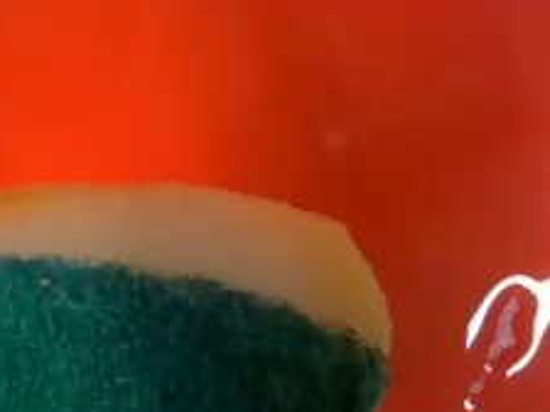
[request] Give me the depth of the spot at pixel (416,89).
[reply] In camera coordinates, the spot at pixel (416,89) has a depth of 0.188 metres.
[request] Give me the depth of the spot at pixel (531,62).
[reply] In camera coordinates, the spot at pixel (531,62) has a depth of 0.195 metres.
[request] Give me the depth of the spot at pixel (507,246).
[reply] In camera coordinates, the spot at pixel (507,246) has a depth of 0.201 metres.
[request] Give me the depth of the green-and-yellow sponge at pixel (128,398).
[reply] In camera coordinates, the green-and-yellow sponge at pixel (128,398) has a depth of 0.072 metres.
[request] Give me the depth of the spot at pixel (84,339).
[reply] In camera coordinates, the spot at pixel (84,339) has a depth of 0.072 metres.
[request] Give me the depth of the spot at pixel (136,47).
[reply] In camera coordinates, the spot at pixel (136,47) has a depth of 0.168 metres.
